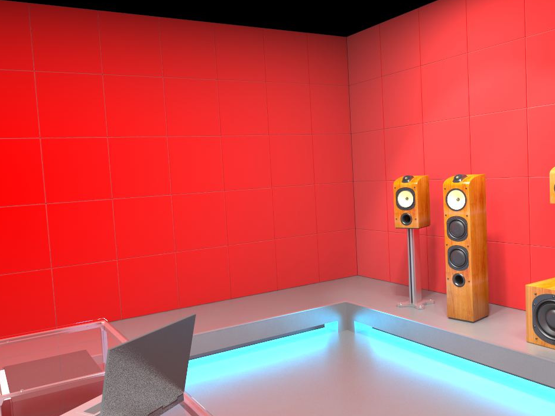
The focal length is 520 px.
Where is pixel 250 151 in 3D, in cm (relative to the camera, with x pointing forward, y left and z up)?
(490, 25, 53)

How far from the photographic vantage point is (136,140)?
4.34 m

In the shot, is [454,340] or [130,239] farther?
[130,239]

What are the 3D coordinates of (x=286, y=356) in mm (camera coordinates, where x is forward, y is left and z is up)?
(3948, -71, -1121)

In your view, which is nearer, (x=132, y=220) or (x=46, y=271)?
(x=46, y=271)

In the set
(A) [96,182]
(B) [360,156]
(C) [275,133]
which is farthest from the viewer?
(B) [360,156]

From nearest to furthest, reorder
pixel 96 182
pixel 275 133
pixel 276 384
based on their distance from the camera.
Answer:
pixel 276 384, pixel 96 182, pixel 275 133

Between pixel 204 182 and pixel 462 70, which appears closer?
pixel 462 70

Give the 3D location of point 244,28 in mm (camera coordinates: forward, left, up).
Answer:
(4830, 299, 1650)

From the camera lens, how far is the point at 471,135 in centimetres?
421

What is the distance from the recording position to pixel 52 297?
4.04 meters

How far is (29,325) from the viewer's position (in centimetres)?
397

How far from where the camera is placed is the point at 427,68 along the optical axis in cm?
455

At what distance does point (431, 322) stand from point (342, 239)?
183cm

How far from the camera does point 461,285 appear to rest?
147 inches

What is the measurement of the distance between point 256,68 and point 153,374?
3.88 meters

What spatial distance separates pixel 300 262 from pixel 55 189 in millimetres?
2371

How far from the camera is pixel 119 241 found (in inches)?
169

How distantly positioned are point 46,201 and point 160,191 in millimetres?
895

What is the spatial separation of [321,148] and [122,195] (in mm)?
2062

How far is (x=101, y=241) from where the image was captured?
4220 mm

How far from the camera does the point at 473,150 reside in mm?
4205

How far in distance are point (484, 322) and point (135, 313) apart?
2.74m
